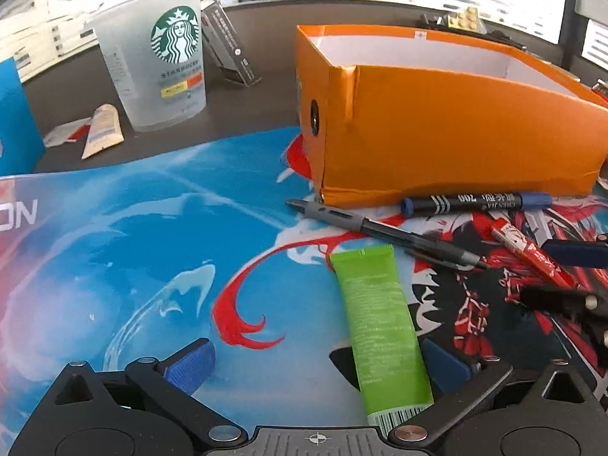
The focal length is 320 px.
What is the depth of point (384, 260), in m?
0.180
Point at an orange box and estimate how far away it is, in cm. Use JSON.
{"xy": [404, 110], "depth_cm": 16.3}
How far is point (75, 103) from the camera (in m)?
0.403
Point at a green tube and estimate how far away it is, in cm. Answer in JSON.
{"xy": [390, 366], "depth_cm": 13.4}
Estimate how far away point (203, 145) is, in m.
0.292
